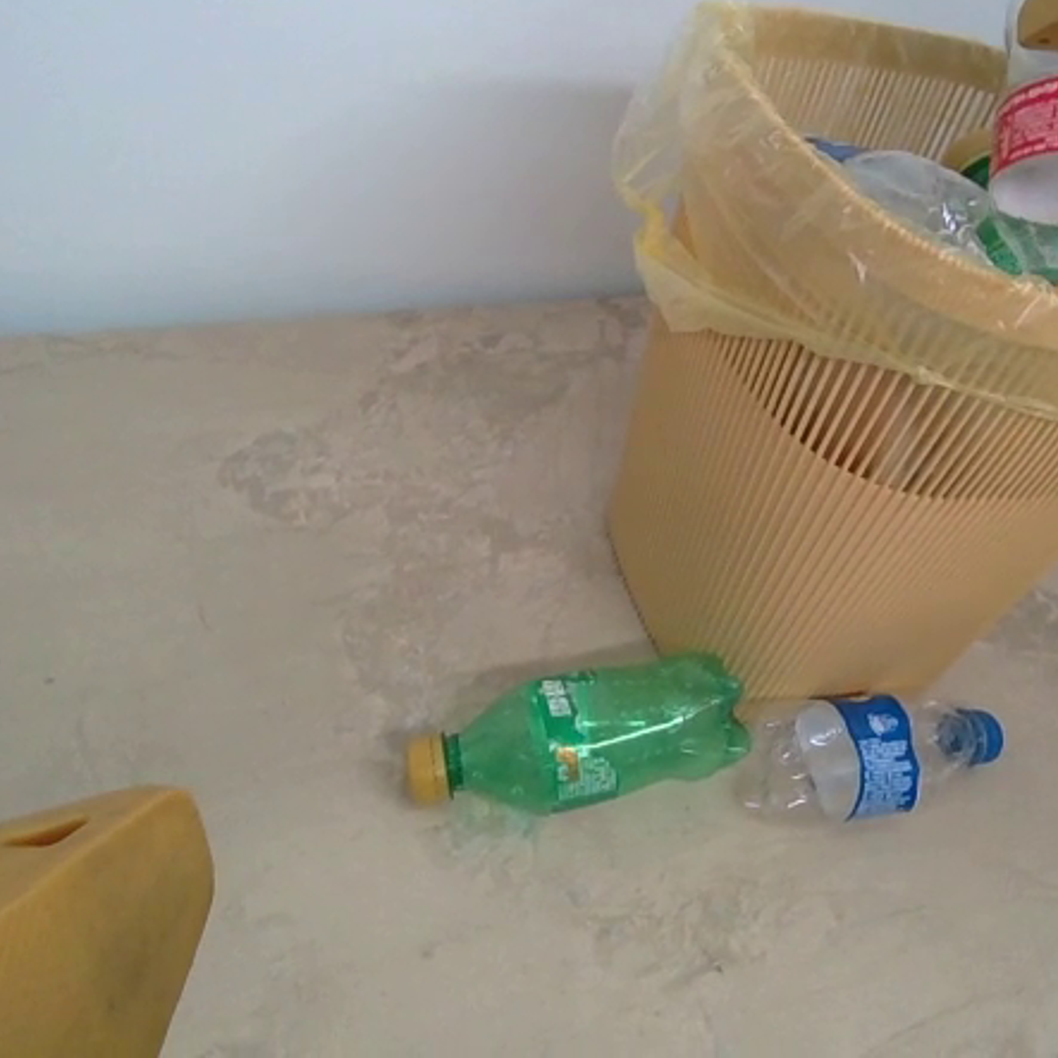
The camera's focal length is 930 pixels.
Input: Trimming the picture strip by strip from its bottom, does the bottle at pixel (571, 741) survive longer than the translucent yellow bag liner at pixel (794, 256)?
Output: no
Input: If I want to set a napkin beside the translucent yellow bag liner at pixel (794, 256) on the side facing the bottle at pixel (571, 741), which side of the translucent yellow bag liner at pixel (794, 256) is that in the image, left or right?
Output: left
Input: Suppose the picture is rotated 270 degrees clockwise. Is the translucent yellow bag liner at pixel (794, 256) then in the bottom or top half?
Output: top
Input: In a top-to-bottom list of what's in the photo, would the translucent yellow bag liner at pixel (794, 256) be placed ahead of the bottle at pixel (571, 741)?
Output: yes
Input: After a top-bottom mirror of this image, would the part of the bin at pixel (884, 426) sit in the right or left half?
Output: right
